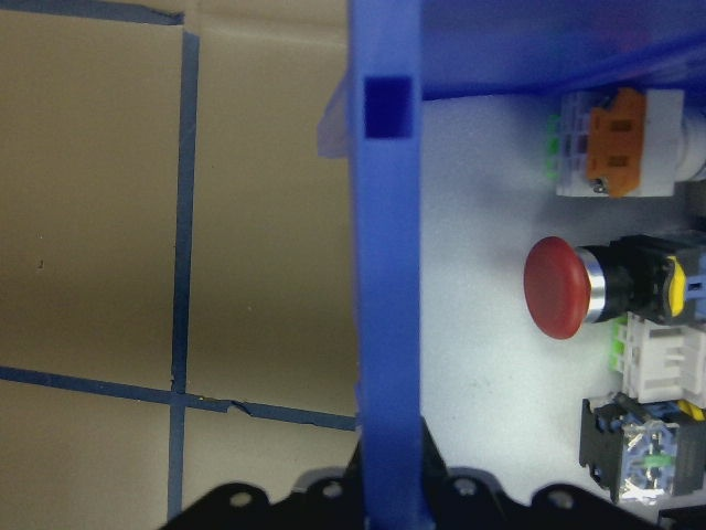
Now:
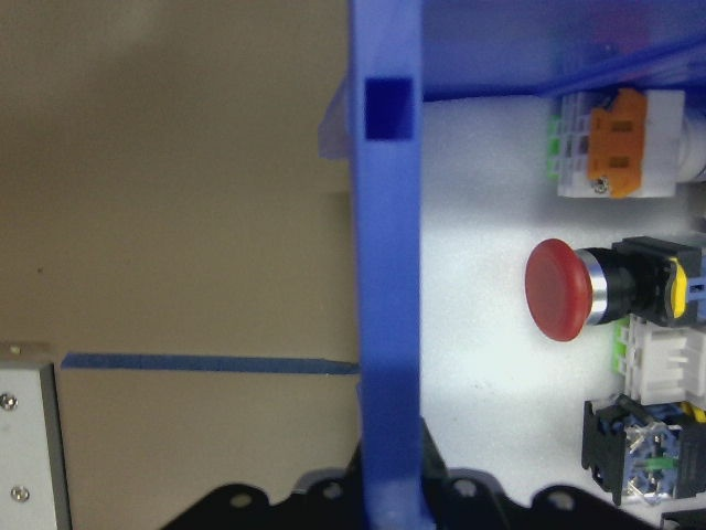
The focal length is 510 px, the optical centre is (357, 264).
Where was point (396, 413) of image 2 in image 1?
moved
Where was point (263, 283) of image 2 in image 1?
out of view
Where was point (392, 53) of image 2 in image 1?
moved
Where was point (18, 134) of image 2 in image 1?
out of view
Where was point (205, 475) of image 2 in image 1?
[45, 19]
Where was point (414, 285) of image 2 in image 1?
moved
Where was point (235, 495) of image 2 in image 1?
on the gripper
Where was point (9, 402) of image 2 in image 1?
out of view
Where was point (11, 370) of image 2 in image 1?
out of view
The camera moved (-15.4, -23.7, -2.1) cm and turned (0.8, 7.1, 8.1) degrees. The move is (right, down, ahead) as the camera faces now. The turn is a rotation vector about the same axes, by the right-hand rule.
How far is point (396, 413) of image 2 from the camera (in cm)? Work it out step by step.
In image 1: it moved, so can't triangulate
Estimated depth ≈ 10.2 cm
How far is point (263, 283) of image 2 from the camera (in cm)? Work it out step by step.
In image 1: out of view, so can't triangulate
Estimated depth ≈ 28.6 cm
